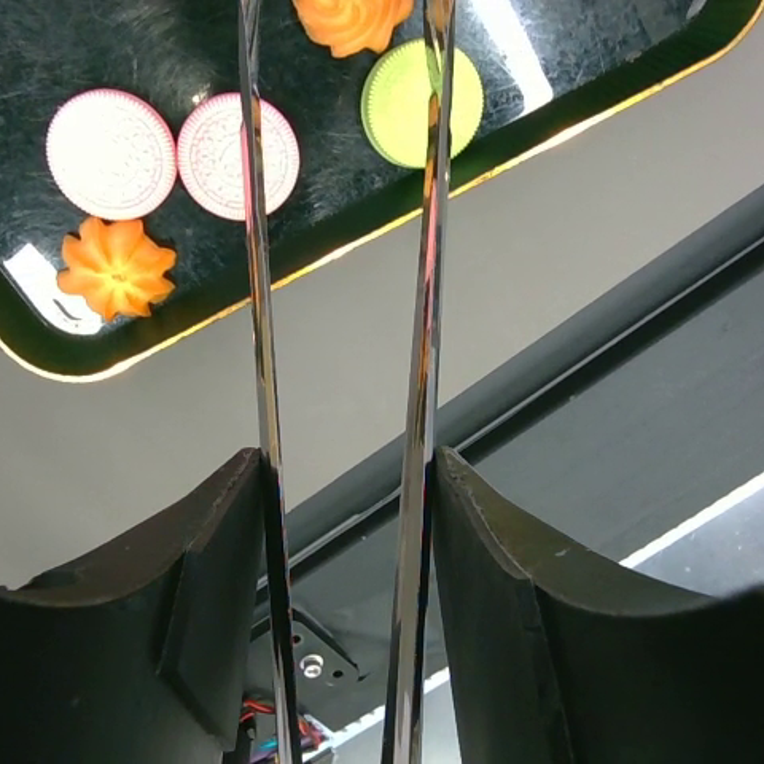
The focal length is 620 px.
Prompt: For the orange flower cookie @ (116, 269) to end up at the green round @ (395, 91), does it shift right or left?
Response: Right.

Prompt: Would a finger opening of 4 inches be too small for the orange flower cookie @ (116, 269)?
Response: No.

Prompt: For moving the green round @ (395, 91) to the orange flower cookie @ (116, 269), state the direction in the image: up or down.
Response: Down.

